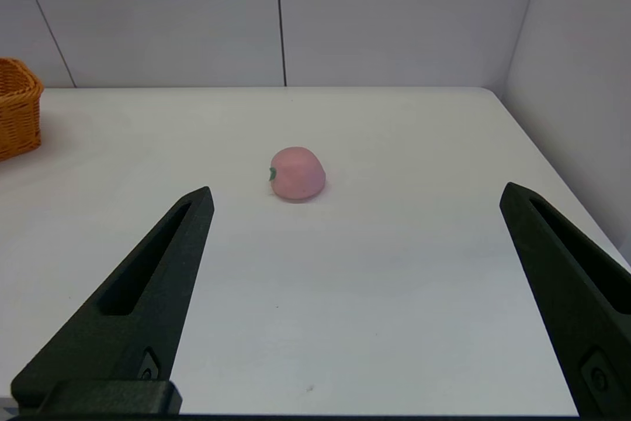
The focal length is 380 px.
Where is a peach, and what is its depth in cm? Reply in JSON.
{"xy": [297, 173], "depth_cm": 42.7}
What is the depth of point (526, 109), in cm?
58.3
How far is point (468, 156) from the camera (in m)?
0.493
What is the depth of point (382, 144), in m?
0.518
